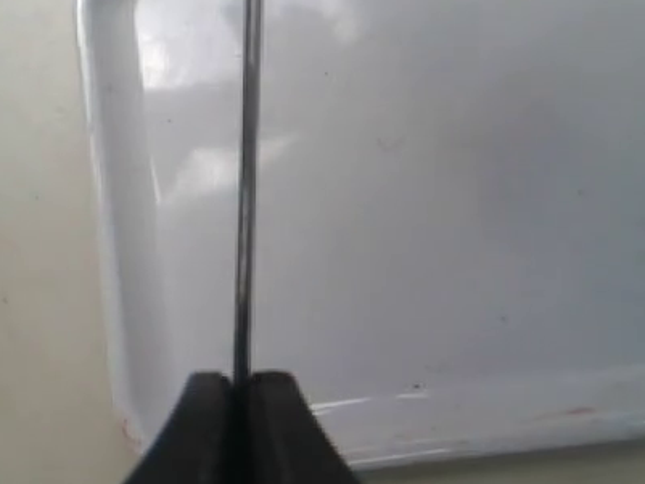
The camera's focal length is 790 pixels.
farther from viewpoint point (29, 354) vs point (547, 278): point (29, 354)
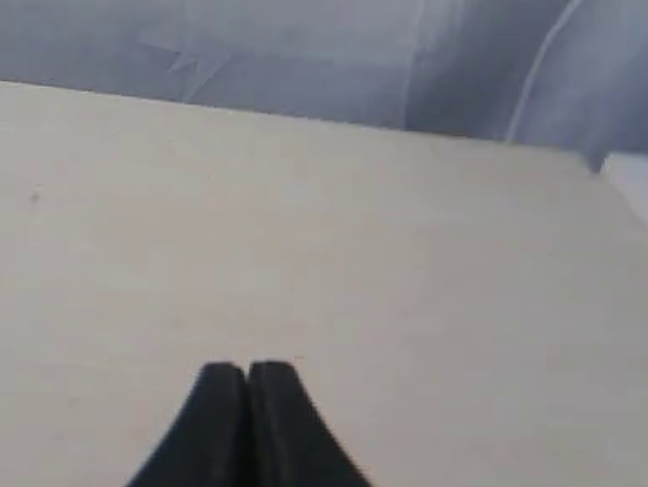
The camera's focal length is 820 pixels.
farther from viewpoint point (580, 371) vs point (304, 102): point (304, 102)
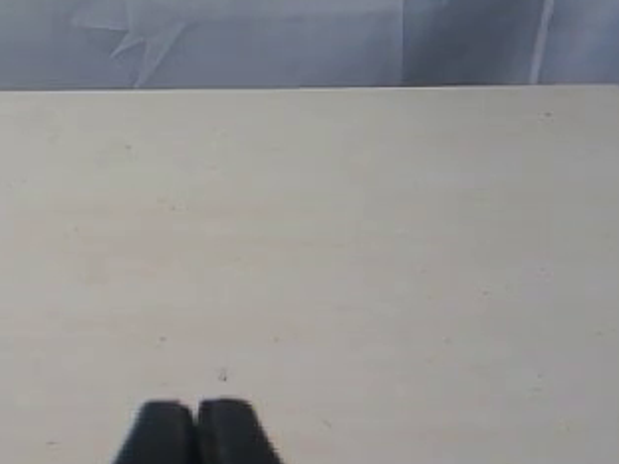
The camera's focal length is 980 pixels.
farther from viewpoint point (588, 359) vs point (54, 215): point (54, 215)
